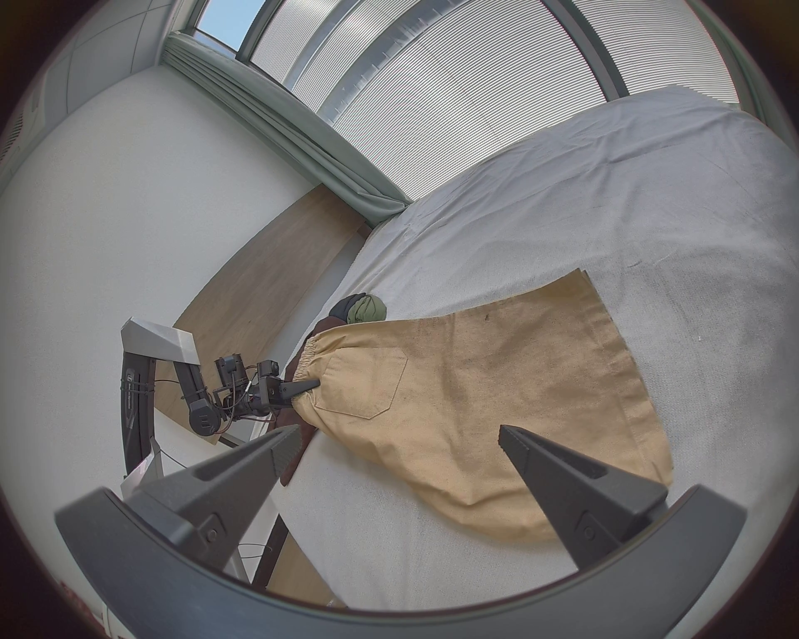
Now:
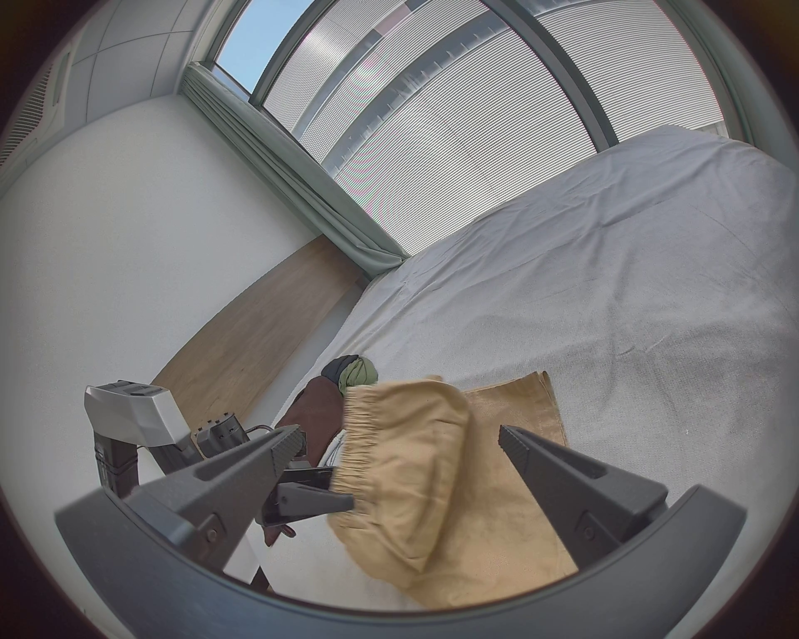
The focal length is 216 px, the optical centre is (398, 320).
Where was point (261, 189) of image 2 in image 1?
[255, 143]
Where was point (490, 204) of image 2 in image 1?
[496, 147]
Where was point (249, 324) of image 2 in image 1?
[253, 276]
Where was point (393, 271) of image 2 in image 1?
[397, 217]
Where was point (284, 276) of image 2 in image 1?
[285, 226]
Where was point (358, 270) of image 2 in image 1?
[360, 218]
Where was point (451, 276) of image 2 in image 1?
[457, 212]
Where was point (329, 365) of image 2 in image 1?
[337, 306]
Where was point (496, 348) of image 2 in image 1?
[505, 268]
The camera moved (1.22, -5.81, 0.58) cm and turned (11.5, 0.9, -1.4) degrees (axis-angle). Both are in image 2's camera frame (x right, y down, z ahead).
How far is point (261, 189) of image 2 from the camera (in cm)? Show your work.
Match in image 1: (255, 143)
Lens distortion: too large to triangulate
Estimated depth ≈ 117.1 cm
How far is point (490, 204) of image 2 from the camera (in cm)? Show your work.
Match in image 1: (496, 147)
Lens distortion: too large to triangulate
Estimated depth ≈ 102.7 cm
